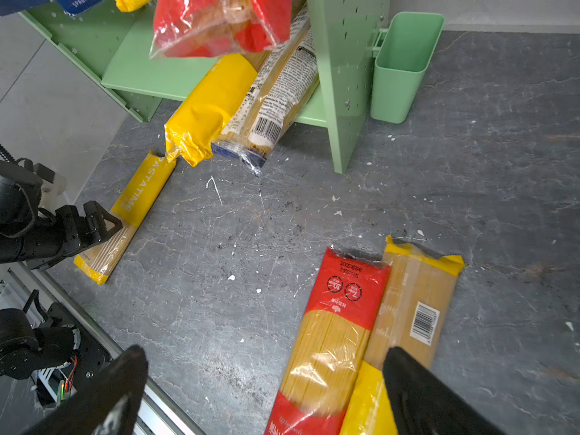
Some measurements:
Looking through the camera, the point at <142, 165> is about 49 centimeters away.
The estimated depth of the point at <66, 306> from the camera is 46 centimeters.
In camera coordinates, the point at <264, 408> has a depth of 33 centimeters.
Of the point at <234, 137> and the point at <489, 180>, the lower depth value goes to the point at <234, 137>.
Looking through the camera, the point at <518, 100> is about 38 centimeters away.
